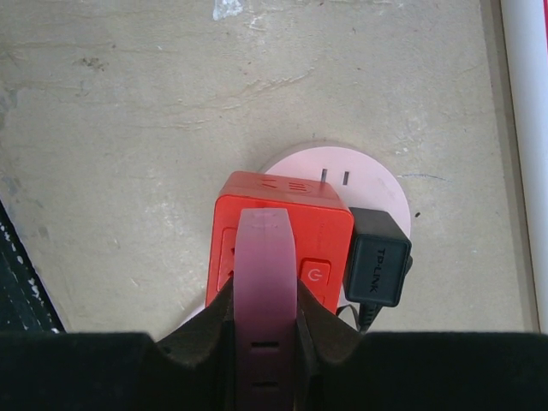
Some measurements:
Input: Suppose the black adapter near (378, 259) gets nudged to the right in the picture; would it end up more centred?
1: no 2: yes
Output: 1
Input: Sorting the image centre and the black adapter near (378, 259) by x descending, which comes first, the centre or the object?
1: the centre 2: the object
Output: 2
